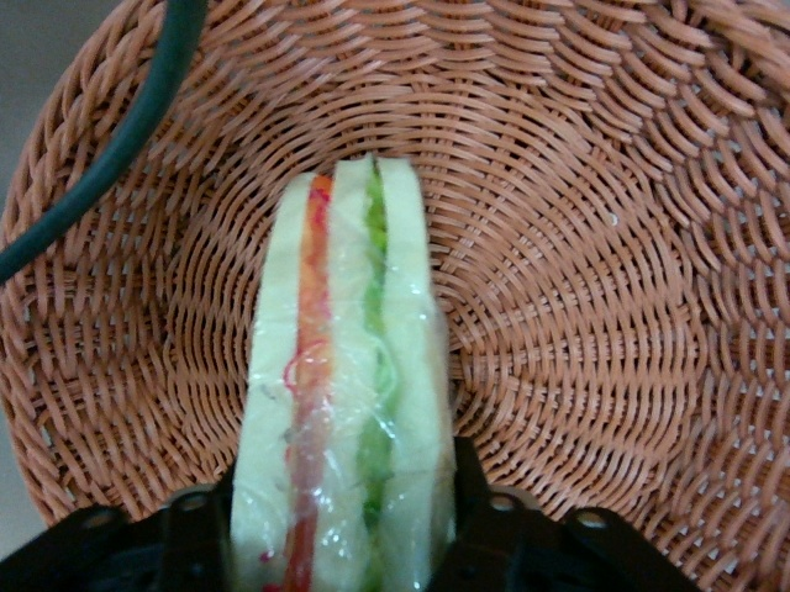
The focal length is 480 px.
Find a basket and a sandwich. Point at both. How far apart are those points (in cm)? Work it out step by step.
Basket: at (593, 310), depth ≈ 17.7 cm
Sandwich: at (340, 407), depth ≈ 11.9 cm
Offset in the image plane ≈ 9.0 cm
Depth offset = 17.7 - 11.9 = 5.8 cm
Straight-line distance = √(offset in the image plane² + depth offset²) = √(9.0² + 5.8²) = 10.7 cm
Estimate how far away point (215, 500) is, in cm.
11.6
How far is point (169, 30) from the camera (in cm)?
9.1
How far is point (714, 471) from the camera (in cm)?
16.9
